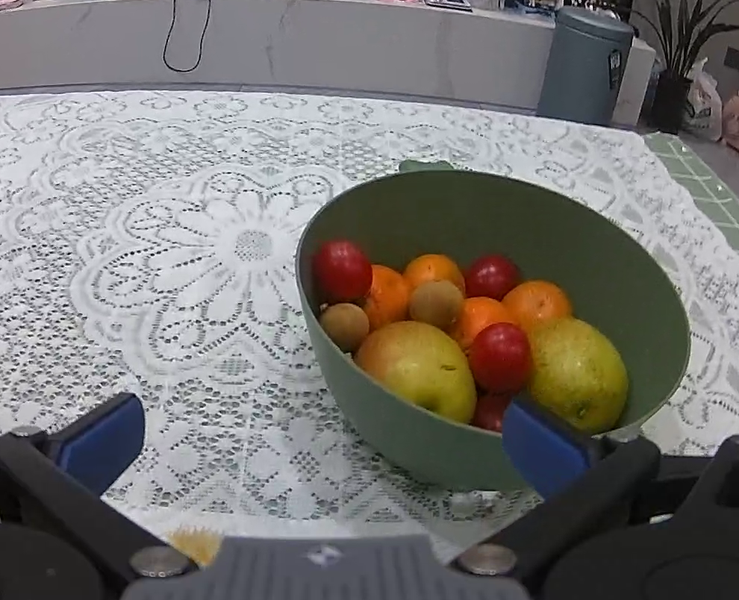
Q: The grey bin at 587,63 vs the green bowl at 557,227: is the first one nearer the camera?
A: no
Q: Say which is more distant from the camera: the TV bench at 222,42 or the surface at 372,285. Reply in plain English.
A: Checking the TV bench at 222,42 against the surface at 372,285, the farther from the camera turns out to be the TV bench at 222,42.
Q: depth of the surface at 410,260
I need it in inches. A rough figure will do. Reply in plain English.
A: Relative to the camera, the surface at 410,260 sits at a depth of 13 in.
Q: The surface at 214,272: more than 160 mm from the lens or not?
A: yes
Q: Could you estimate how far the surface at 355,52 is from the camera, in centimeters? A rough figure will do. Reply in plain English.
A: The z-distance from the camera to the surface at 355,52 is 165 cm.
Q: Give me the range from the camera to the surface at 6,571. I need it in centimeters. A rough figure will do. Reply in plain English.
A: Seen from the camera, the surface at 6,571 lies at a depth of 5 cm.
